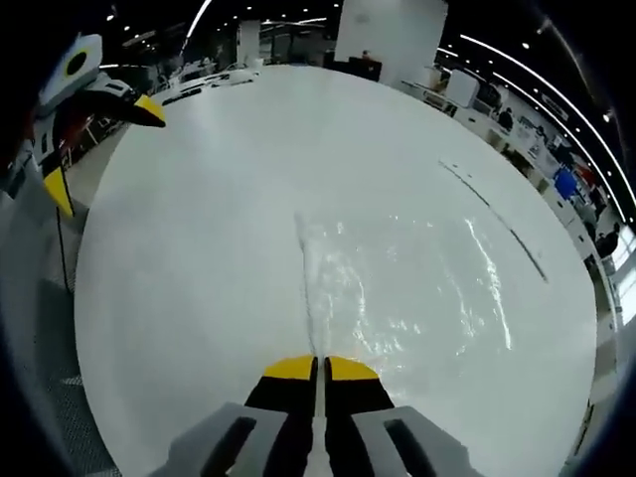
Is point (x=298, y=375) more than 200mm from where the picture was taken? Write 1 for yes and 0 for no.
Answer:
0
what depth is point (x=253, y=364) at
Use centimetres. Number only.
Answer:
11.8
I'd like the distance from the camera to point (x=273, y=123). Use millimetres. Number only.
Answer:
311
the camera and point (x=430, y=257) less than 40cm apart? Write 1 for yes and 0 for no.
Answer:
1
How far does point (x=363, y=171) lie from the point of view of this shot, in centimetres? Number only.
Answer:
24.6
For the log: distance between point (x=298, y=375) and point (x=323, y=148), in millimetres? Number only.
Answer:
275
